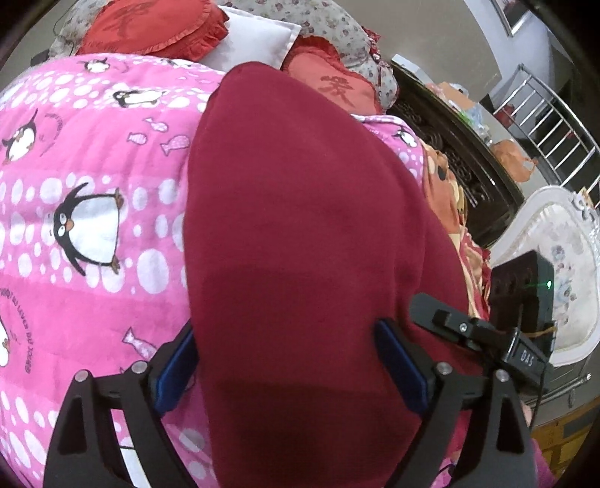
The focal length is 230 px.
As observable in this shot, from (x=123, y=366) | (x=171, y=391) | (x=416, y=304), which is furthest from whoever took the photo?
(x=416, y=304)

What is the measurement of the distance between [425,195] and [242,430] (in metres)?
0.427

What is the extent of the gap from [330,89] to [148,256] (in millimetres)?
707

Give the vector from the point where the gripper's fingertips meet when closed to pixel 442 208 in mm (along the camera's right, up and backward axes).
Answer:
(283, 123, -223)

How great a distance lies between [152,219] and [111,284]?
43 millimetres

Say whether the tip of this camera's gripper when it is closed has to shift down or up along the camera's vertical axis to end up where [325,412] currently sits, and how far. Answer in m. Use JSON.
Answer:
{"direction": "down", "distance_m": 0.030}

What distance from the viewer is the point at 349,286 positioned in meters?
0.100

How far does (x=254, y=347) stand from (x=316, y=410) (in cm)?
3.8

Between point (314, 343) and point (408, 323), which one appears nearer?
point (314, 343)

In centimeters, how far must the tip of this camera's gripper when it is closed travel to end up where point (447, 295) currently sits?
12.6

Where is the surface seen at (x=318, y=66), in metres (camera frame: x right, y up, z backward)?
(0.088, 0.596, -0.537)

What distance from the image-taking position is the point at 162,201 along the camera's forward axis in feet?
0.363

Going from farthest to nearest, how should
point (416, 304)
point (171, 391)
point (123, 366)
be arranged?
point (416, 304), point (123, 366), point (171, 391)

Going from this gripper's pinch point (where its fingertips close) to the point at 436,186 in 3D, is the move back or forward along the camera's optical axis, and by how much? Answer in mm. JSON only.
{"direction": "forward", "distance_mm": 221}

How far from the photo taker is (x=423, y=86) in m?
0.760

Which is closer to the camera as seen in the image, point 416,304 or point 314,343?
point 314,343

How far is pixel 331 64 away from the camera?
0.559m

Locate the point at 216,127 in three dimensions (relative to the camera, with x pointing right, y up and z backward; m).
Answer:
(-0.038, 0.067, -0.102)

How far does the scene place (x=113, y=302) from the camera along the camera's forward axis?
0.094 metres

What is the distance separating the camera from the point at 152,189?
109mm

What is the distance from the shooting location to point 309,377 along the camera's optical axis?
0.081 metres

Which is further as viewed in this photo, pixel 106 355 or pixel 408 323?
pixel 408 323

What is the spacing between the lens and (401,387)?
0.075 meters

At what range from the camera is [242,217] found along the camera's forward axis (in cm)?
9.1

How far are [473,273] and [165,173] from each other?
549 mm

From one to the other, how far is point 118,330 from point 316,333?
4.02 inches

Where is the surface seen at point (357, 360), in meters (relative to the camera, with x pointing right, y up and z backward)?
(0.030, -0.046, -0.092)
